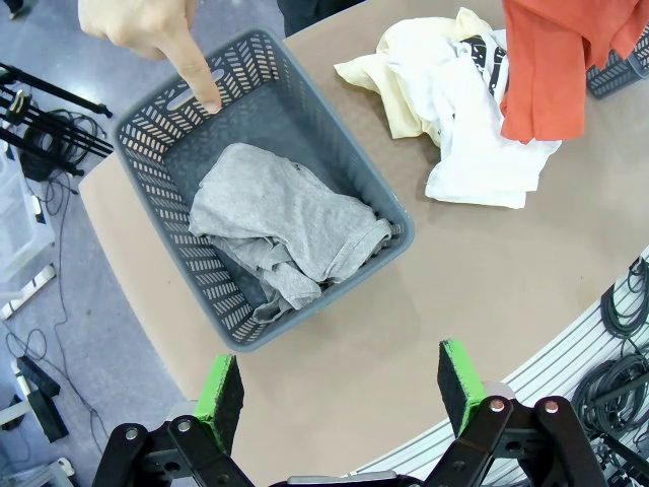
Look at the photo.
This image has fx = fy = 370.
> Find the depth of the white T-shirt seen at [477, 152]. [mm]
403 millimeters
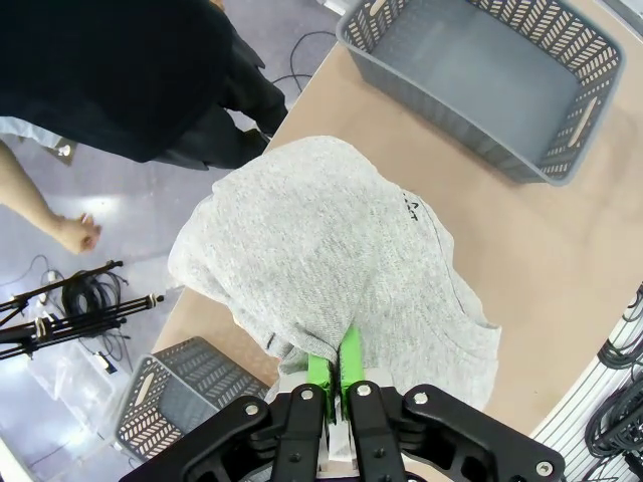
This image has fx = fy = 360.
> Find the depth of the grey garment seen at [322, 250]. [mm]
148 millimeters
